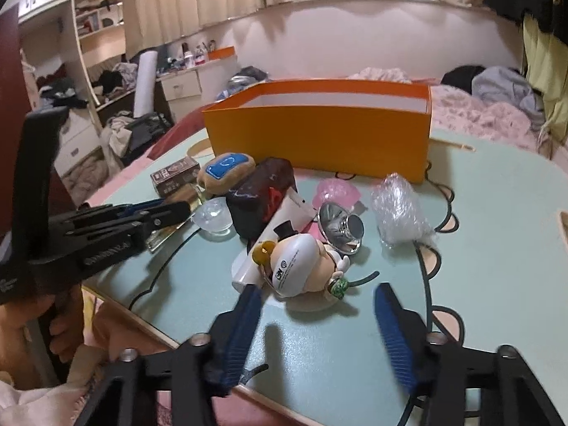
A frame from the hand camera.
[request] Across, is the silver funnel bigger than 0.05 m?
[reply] Nope.
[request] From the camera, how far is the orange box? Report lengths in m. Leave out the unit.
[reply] 0.22
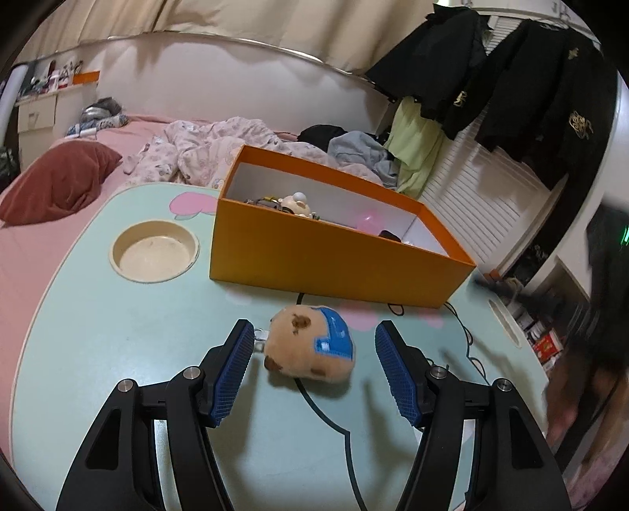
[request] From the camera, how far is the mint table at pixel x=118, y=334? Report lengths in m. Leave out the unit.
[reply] 0.11
